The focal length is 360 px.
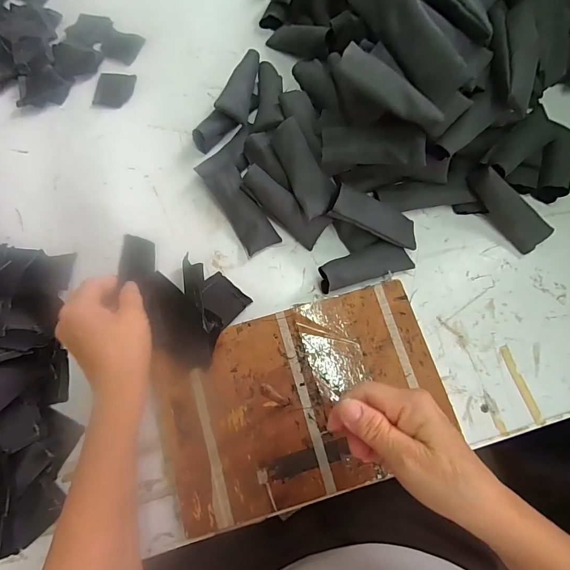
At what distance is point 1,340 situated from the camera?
332 mm

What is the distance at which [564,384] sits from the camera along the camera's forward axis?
1.189 ft

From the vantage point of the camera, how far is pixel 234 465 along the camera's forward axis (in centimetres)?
32.8

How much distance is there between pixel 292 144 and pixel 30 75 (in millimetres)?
384

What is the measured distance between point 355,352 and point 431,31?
0.294 metres

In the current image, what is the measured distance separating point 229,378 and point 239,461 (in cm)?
7.7

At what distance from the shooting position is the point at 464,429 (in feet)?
1.142

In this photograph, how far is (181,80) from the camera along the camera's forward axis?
1.588 feet

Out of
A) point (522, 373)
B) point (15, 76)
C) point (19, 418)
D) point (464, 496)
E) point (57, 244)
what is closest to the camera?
point (464, 496)

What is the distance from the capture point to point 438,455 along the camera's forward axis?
217 millimetres

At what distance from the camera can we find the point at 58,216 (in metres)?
0.427

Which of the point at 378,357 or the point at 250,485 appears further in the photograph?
the point at 378,357

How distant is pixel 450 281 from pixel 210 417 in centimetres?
29.2

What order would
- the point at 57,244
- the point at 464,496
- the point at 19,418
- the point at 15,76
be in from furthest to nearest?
the point at 15,76
the point at 57,244
the point at 19,418
the point at 464,496

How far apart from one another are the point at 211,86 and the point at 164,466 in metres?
0.466

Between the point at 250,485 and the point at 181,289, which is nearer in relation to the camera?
the point at 250,485

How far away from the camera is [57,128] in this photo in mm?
465

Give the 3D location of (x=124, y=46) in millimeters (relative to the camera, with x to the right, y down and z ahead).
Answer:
(-228, -337, 504)

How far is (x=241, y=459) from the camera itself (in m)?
0.330

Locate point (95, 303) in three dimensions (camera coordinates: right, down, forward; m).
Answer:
(-0.155, 0.016, 0.287)

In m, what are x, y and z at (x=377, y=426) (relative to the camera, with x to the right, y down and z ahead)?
(0.061, 0.093, 0.233)

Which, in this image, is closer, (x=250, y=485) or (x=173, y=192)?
(x=250, y=485)

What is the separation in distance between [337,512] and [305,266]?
285 millimetres
